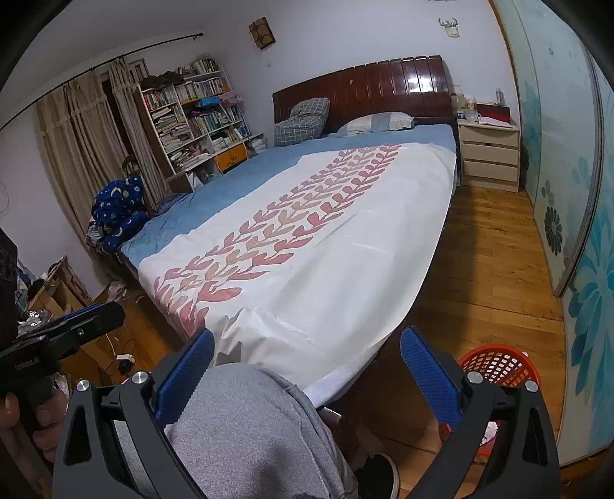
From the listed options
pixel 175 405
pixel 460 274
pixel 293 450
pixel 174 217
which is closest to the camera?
pixel 175 405

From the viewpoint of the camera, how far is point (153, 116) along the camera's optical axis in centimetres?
173.4

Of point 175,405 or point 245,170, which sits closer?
point 175,405

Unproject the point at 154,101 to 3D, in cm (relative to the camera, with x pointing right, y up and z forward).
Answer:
(-165.4, 170.9, 168.4)

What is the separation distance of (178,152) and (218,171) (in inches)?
21.05

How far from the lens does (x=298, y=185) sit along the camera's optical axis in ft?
3.02

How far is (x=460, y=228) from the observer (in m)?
1.19

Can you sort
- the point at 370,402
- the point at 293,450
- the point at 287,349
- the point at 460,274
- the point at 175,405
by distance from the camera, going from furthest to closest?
the point at 460,274 > the point at 370,402 > the point at 287,349 > the point at 293,450 > the point at 175,405

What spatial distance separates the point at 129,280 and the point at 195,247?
2.02 metres

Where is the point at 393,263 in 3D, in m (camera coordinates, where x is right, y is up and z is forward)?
(0.141, -0.005, 0.381)

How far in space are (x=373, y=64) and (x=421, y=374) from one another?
2.36 m

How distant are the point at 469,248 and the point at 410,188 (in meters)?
0.72

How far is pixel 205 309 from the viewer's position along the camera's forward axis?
36.8 cm

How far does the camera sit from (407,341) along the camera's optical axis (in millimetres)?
108

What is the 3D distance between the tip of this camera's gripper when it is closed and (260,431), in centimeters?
12.4

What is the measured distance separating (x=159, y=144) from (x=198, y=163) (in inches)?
21.49

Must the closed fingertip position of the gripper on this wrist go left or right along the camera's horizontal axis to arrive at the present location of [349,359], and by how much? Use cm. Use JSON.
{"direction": "right", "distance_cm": 5.0}

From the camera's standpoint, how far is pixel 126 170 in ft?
5.88

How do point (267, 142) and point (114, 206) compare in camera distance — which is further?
point (267, 142)

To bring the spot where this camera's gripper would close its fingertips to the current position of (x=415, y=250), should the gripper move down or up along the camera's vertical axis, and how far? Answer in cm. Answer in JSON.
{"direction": "up", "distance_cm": 5.7}

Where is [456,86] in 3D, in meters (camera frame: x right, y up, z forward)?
(1.235, 1.464, 1.290)

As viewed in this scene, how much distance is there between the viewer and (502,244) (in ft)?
3.19

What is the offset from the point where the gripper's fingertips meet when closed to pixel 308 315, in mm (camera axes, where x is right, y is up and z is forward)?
(-2, -38, 189)

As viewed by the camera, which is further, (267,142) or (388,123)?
(267,142)

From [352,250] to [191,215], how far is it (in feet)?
3.29

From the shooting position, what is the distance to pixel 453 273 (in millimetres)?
959

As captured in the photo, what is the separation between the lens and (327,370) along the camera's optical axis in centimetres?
27.5
